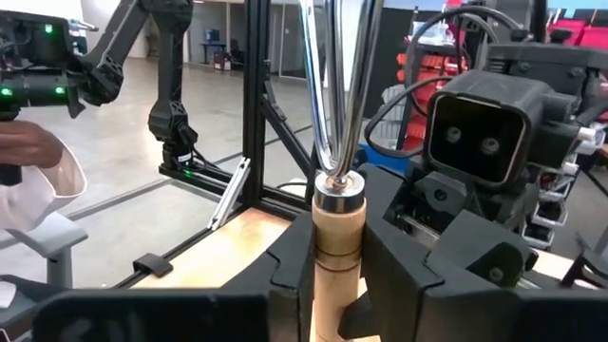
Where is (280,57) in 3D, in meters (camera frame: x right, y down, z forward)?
(-0.422, -1.899, 5.071)

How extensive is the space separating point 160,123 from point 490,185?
2.302 ft

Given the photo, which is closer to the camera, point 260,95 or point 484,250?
point 484,250

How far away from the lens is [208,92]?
4.91 meters

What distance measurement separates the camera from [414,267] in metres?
0.07

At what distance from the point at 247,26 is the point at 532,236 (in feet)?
6.77

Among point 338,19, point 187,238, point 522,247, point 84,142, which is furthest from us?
point 84,142

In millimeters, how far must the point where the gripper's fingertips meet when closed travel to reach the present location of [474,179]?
94

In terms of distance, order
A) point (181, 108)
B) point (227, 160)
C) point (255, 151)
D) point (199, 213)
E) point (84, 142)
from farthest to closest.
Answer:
point (84, 142)
point (227, 160)
point (199, 213)
point (181, 108)
point (255, 151)

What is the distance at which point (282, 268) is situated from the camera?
0.07m

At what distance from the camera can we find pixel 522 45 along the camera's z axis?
0.18 metres

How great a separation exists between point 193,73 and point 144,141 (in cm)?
243.8

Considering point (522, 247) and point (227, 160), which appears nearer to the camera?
point (522, 247)

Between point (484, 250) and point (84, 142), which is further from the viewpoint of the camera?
point (84, 142)

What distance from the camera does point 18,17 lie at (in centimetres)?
40.8

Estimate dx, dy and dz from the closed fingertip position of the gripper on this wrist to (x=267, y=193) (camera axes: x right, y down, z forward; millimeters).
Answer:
(-94, 25, 556)

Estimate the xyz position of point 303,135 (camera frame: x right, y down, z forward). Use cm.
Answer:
(-3.3, -43.7, 360.2)

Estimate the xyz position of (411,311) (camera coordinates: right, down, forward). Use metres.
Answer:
(0.022, 0.029, 0.064)

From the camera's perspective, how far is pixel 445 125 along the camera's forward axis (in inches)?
6.35

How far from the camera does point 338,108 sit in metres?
0.09

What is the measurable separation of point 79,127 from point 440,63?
12.665 feet

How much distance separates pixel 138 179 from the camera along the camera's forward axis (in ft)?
8.29

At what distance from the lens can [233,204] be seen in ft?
1.96

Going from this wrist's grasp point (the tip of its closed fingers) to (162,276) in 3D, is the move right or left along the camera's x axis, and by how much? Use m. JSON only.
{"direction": "left", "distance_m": 0.219}

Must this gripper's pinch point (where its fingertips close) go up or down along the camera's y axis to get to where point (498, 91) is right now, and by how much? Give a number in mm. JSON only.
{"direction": "up", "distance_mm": 57}

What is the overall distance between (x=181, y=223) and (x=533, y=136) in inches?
84.02

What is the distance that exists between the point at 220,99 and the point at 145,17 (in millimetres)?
4304
